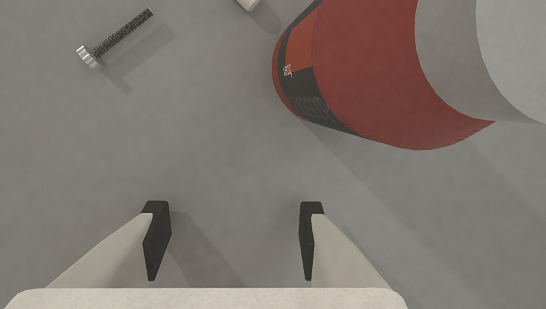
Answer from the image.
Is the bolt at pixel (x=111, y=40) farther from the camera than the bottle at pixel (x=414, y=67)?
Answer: yes
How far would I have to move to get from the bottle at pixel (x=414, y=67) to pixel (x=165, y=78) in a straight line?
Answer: Just about 104 mm.
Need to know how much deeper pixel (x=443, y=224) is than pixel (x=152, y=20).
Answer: Pixel (x=443, y=224) sits 34 mm further back.
